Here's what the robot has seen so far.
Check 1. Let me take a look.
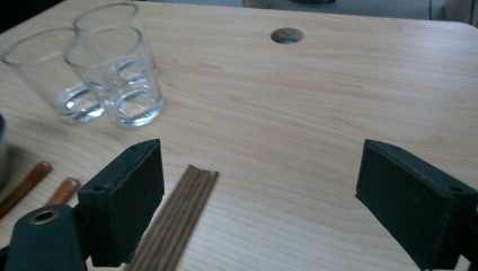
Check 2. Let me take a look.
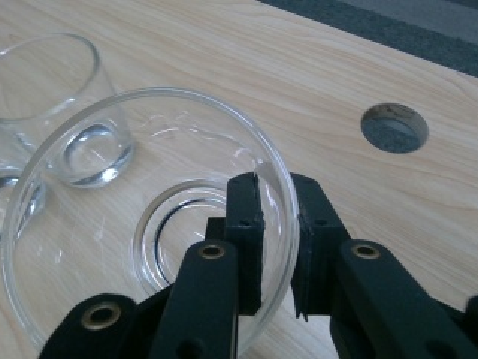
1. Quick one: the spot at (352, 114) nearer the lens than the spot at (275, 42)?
yes
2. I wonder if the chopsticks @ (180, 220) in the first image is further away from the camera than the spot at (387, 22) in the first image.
no
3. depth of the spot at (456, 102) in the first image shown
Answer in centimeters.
25.3 cm
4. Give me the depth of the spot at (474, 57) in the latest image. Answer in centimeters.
106.8 cm
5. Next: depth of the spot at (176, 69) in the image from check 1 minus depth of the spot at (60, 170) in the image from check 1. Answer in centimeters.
9.6 cm
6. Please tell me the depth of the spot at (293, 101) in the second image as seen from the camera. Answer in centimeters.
26.9 cm
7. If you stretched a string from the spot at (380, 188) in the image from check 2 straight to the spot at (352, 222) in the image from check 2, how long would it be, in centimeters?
3.3 cm
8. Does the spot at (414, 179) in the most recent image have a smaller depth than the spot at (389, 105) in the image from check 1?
yes
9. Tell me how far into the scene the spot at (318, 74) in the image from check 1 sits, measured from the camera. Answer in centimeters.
30.4 cm
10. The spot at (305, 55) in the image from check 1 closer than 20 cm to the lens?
no
